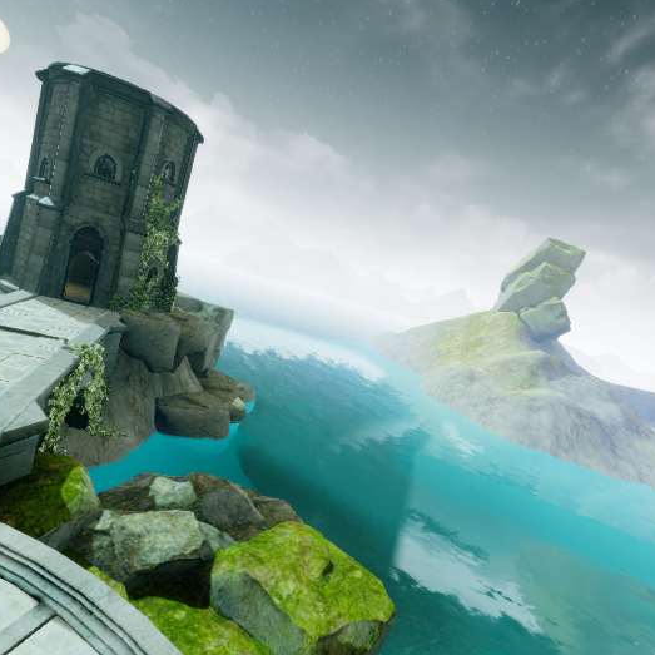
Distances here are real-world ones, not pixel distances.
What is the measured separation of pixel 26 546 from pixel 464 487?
32.7 meters

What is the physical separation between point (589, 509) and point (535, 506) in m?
3.84

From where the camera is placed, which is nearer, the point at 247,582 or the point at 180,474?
the point at 247,582

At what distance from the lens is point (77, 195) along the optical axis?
57.2 ft

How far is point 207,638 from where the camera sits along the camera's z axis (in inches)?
278

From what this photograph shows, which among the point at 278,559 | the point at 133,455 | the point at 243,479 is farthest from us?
the point at 243,479

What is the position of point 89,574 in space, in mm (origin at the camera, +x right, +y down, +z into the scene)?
(-2741, 2849, 4427)

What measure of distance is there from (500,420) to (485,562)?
1492 centimetres

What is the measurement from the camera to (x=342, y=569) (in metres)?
9.30

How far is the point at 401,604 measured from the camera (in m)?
21.6

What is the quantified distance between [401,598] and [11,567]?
22882 millimetres

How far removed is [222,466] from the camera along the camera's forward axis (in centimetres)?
2174

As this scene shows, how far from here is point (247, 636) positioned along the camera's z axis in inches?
293

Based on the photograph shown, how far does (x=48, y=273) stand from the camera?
17310mm

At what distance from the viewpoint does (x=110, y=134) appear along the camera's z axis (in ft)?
57.1

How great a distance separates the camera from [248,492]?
1539 centimetres

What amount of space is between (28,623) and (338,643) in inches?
225

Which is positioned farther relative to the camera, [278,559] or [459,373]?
[459,373]

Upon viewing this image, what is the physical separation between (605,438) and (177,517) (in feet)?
138

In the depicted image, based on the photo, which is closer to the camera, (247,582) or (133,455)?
(247,582)

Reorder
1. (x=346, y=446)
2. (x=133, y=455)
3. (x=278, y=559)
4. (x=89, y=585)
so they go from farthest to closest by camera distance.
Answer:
(x=346, y=446)
(x=133, y=455)
(x=278, y=559)
(x=89, y=585)

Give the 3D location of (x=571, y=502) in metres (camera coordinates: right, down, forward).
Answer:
(18.55, 13.43, 31.13)

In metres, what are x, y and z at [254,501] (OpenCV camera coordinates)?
(-2.58, 6.18, 13.92)
